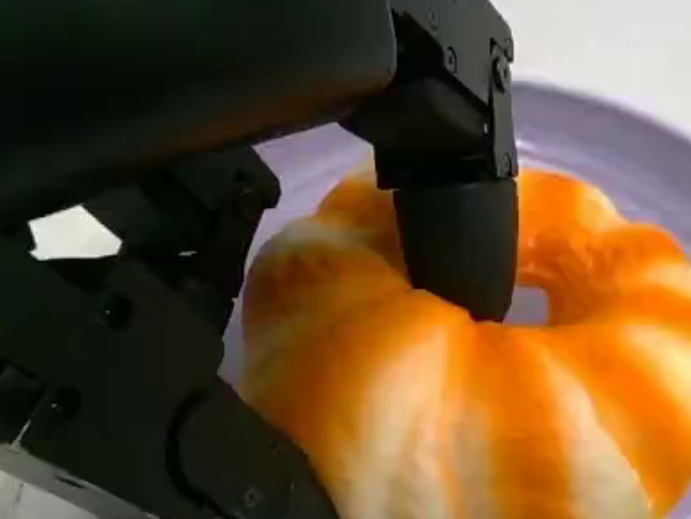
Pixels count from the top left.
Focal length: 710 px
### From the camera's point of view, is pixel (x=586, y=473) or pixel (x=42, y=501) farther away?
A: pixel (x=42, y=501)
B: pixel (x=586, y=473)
A: pixel (x=42, y=501)

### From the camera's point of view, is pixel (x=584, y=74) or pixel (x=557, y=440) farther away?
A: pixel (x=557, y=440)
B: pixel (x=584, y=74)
B: pixel (x=584, y=74)

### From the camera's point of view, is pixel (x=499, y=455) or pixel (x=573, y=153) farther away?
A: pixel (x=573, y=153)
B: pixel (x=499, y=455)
A: pixel (x=573, y=153)

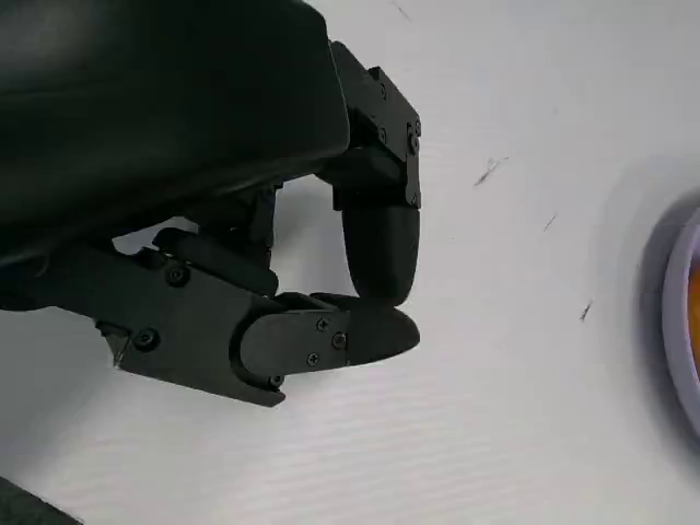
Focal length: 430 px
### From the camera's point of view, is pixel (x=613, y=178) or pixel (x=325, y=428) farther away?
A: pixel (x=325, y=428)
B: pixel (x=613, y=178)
B: pixel (x=613, y=178)

